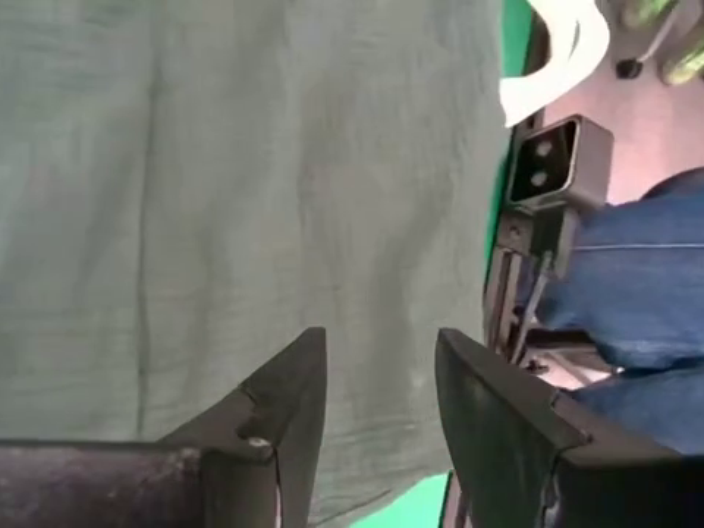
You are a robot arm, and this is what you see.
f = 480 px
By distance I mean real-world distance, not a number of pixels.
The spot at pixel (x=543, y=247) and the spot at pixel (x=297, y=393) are two hundred twenty-two millimetres apart.
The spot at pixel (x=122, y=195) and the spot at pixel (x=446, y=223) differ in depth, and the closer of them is the spot at pixel (x=122, y=195).
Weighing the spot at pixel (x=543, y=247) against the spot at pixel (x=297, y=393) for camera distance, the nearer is the spot at pixel (x=297, y=393).
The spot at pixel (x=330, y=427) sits two hundred thirty-two millimetres from the camera.
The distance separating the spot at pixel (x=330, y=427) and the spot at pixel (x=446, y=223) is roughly one hundred twenty-six millimetres.
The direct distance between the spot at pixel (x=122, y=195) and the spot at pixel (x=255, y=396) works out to one hundred seventy-four millimetres.
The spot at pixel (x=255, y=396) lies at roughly seventy-one millimetres from the camera.
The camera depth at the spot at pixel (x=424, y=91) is two hundred seventy-six millimetres.
